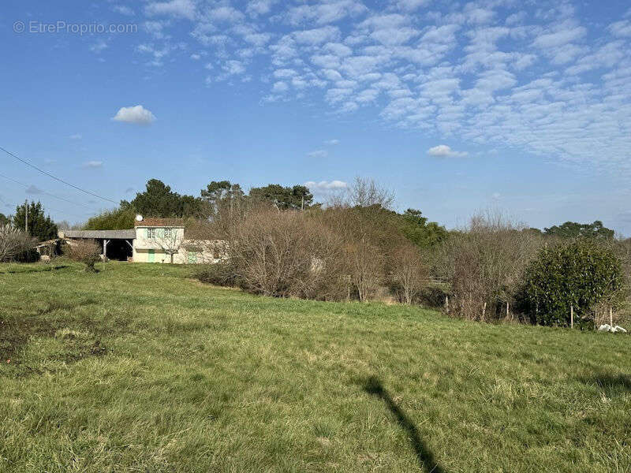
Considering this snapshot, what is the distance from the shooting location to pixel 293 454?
11.9 feet

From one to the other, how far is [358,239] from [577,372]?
2261cm

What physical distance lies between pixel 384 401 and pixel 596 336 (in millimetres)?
9023

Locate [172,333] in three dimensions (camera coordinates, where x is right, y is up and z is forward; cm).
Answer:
(-283, -191, 834)

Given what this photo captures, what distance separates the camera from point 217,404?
178 inches

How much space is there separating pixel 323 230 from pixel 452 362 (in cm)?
1705

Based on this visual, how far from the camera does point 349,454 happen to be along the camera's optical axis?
12.1 feet

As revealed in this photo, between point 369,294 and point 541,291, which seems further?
point 369,294

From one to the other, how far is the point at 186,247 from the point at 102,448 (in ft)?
117

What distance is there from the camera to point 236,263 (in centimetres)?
2539

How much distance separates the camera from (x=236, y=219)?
29.6 m

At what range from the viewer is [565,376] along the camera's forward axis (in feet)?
20.4

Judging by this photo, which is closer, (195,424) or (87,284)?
(195,424)

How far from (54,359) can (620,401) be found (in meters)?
6.91

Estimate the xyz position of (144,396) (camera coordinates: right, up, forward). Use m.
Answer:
(-1.78, -1.68, 4.41)

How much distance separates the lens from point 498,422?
14.6ft

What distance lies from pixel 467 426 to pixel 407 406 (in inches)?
32.2

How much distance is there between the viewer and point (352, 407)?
16.0 feet

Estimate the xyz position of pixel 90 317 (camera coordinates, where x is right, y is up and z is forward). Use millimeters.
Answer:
(-4696, -1686, 8805)

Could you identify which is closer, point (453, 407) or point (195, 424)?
point (195, 424)

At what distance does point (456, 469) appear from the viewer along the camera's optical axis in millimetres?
3486

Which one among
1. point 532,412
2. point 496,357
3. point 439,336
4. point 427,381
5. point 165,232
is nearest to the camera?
point 532,412

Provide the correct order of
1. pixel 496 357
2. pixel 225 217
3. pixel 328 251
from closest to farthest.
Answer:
pixel 496 357, pixel 328 251, pixel 225 217
